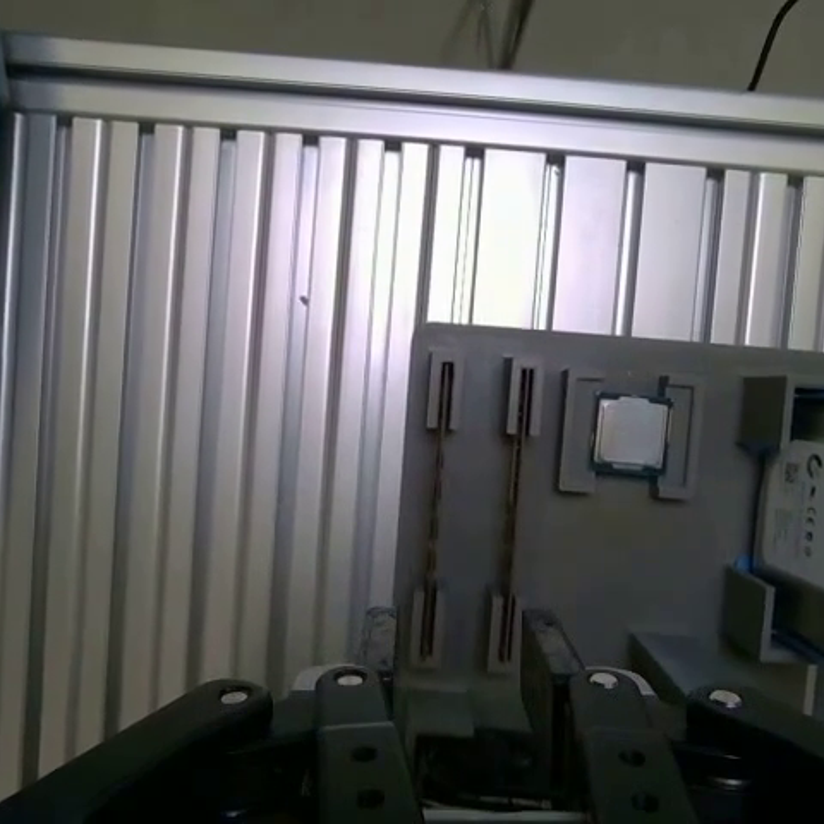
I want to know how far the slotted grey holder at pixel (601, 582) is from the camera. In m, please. 0.327 m
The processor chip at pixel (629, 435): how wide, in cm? 3.4 cm
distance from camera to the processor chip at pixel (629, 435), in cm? 31.3 cm
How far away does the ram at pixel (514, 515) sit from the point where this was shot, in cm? 32.2 cm
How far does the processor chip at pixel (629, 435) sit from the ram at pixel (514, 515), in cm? 6.5 cm
